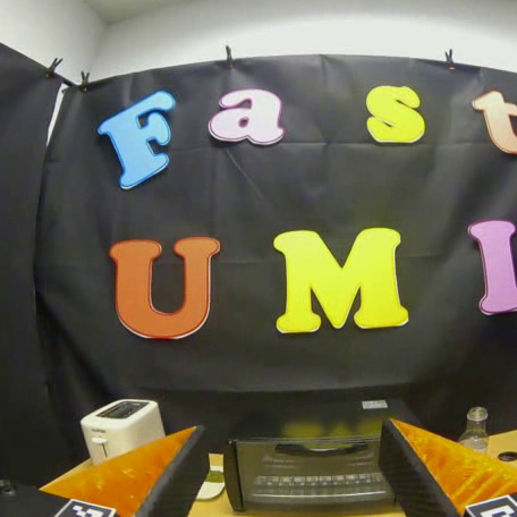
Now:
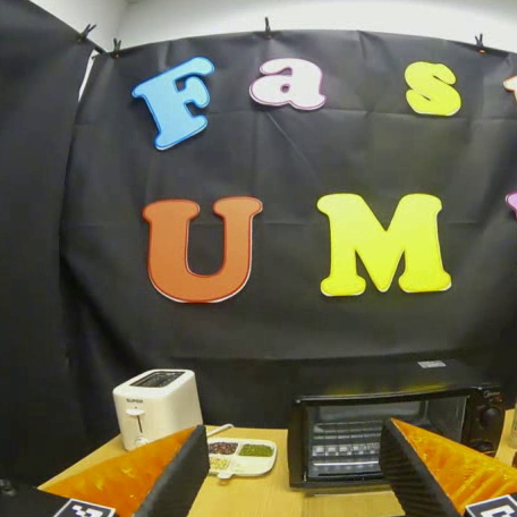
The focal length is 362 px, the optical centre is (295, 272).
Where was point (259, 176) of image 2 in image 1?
[217, 215]
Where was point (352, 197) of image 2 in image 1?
[308, 234]
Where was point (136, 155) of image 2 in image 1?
[103, 194]
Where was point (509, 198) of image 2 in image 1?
[472, 229]
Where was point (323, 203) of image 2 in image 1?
[280, 241]
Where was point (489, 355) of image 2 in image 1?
[443, 390]
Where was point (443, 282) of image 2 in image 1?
[400, 318]
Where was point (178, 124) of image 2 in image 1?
[141, 162]
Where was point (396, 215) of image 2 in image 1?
[353, 251]
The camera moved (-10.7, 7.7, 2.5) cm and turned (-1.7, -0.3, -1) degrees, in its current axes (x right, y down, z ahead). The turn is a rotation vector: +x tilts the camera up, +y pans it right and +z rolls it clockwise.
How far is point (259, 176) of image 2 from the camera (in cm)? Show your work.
Match in image 1: (217, 215)
Lens distortion: too large to triangulate
Estimated depth ≈ 91.5 cm
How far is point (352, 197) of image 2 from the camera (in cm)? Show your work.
Match in image 1: (308, 234)
Lens distortion: too large to triangulate
Estimated depth ≈ 90.9 cm
